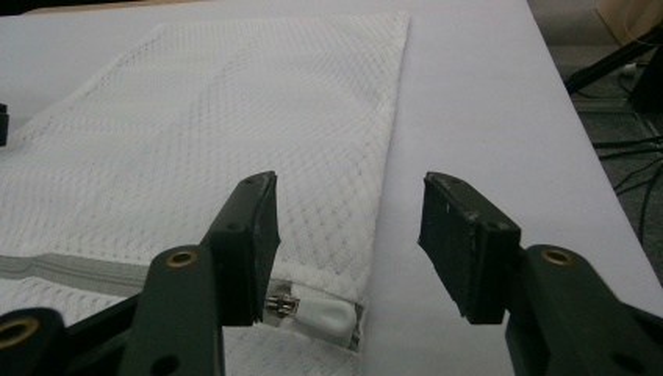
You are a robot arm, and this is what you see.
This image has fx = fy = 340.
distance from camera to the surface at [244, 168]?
approximately 203 mm
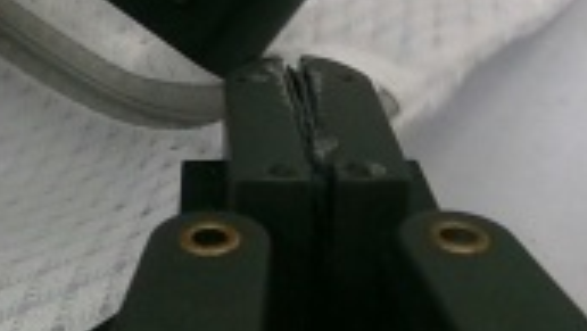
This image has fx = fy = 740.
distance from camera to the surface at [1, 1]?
approximately 175 mm
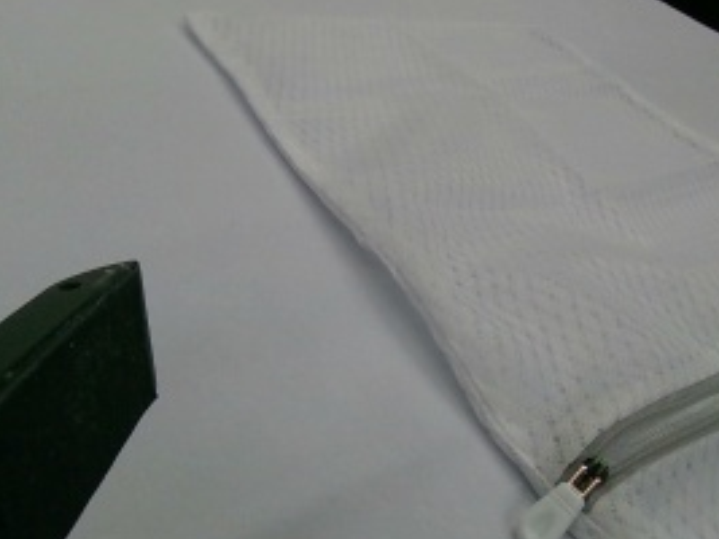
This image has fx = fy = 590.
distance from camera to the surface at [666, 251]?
approximately 271 mm
